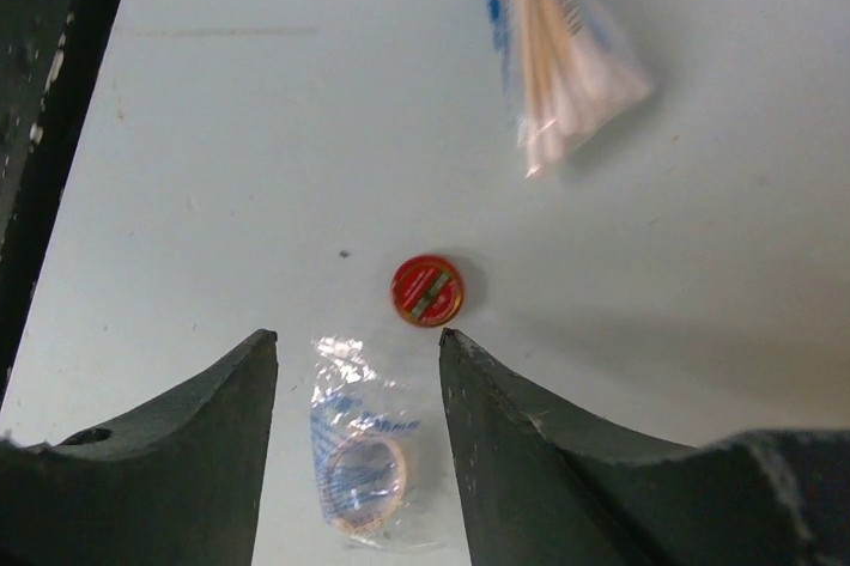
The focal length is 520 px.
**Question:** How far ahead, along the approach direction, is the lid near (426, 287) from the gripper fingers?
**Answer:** 3.1 cm.

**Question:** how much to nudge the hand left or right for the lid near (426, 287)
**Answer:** 2.4 cm to the right.

